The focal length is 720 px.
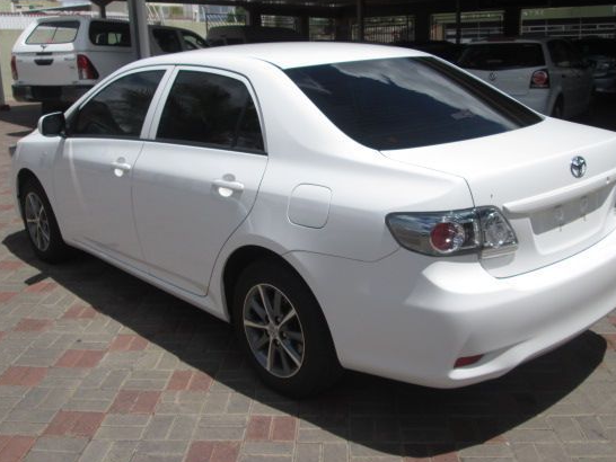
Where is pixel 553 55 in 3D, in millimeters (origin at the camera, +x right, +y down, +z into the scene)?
(3931, -2810, 11486)

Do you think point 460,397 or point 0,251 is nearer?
point 460,397

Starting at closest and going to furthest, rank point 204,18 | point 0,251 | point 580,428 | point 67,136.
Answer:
point 580,428
point 67,136
point 0,251
point 204,18

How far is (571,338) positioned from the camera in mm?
3118

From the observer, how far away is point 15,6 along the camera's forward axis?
108ft

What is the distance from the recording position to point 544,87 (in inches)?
431

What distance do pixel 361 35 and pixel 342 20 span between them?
15.4 m

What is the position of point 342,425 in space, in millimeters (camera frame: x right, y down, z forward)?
(158, 895, 3288)

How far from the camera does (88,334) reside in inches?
173

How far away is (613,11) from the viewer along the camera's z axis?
43872 mm

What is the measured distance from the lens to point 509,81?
1114 cm

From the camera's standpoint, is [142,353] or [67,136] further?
[67,136]

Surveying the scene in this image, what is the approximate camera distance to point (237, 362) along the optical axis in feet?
13.0

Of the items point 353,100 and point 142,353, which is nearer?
point 353,100

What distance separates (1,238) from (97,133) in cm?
239

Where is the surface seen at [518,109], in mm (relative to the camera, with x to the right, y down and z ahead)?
(1167, -672, 3974)

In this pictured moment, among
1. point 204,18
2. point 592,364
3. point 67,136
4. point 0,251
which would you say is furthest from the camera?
point 204,18

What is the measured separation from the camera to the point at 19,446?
10.5ft

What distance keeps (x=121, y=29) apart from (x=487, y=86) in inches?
414

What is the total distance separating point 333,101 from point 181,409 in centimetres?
165

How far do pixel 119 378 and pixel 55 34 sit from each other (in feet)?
34.9

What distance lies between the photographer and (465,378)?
2825 mm

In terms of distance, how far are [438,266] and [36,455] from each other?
1.92 meters
